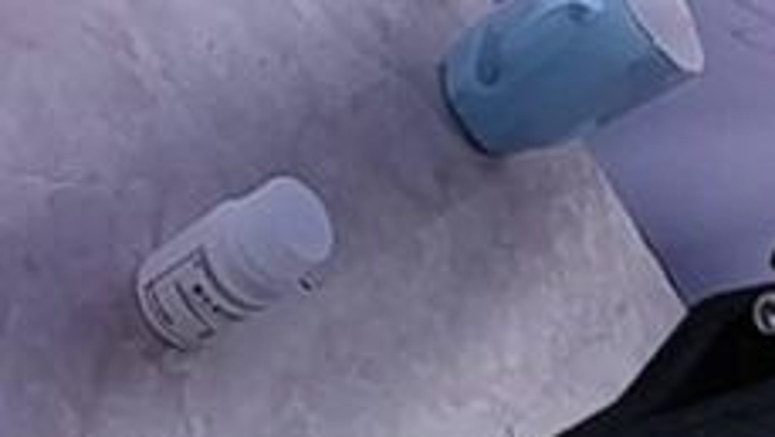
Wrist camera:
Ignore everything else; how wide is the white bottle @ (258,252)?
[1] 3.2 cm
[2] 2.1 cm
1
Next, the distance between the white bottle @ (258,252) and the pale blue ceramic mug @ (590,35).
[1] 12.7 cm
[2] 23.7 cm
2
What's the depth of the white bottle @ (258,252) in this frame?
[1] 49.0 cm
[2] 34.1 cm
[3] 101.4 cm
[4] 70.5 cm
2
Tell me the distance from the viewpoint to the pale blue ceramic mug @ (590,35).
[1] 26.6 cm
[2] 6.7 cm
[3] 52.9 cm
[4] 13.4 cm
3
